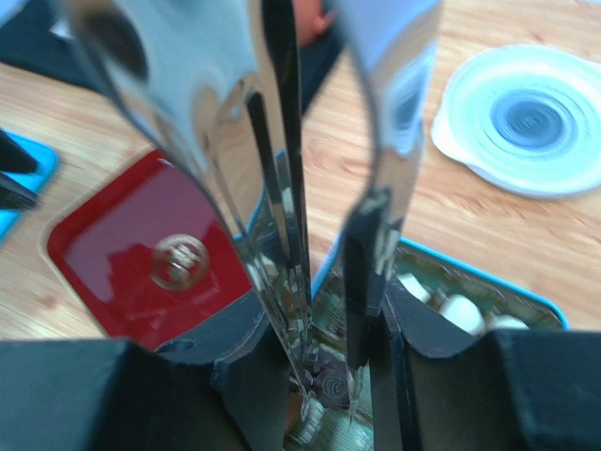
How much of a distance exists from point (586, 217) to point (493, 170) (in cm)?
9.8

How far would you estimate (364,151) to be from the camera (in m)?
0.430

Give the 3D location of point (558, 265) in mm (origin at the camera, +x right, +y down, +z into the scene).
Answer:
(235, 36, 350)

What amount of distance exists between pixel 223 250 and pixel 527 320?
0.274m

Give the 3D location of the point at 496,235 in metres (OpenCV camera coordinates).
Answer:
(0.186, 0.010, 0.370)

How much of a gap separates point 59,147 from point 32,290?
173mm

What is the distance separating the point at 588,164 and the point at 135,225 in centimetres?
45.9

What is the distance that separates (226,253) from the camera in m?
0.396

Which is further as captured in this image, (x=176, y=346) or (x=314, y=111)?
(x=314, y=111)

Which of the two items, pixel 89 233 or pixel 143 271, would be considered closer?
pixel 143 271

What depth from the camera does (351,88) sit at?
47.0 centimetres

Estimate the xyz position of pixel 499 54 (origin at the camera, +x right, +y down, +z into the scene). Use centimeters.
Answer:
(22.7, -19.5, 44.2)

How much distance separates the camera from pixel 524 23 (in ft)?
1.579

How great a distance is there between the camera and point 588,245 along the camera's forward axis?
354mm

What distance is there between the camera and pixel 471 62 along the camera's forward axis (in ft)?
1.443

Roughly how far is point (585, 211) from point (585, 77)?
6.25 inches

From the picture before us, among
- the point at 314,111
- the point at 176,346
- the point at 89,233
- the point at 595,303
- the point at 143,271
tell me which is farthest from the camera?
the point at 314,111

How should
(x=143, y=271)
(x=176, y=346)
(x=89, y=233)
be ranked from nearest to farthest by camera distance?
(x=176, y=346) < (x=143, y=271) < (x=89, y=233)

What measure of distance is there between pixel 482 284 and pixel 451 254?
6.6cm

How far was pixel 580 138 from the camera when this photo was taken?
0.392 metres

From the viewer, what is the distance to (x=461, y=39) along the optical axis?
0.482 m

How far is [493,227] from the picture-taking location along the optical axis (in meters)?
0.374

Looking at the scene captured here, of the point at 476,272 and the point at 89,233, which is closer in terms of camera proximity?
the point at 476,272
